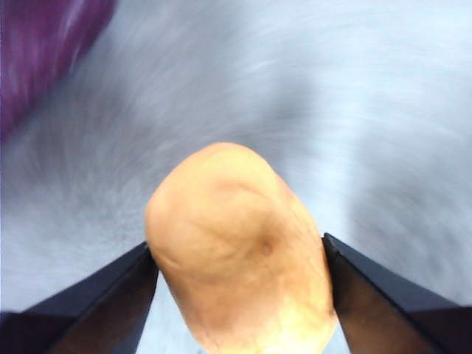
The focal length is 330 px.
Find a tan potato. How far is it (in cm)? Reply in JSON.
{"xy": [234, 241], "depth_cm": 9.7}
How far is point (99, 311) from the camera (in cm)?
9.2
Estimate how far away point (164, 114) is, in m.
0.18
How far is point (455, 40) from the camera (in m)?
0.24
